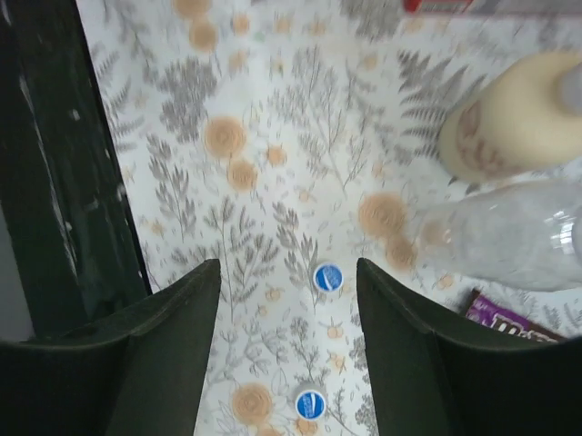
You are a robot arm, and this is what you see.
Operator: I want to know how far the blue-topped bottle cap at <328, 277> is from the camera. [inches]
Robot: Looks like 13.0 in.
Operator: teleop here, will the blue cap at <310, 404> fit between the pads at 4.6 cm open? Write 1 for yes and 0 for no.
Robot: 1
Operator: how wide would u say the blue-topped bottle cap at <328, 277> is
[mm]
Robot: About 28 mm across.
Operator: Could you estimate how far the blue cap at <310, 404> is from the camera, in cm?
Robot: Around 32.7 cm.
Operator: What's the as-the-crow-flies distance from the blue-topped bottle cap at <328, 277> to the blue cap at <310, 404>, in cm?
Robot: Around 11.8 cm, point to point.
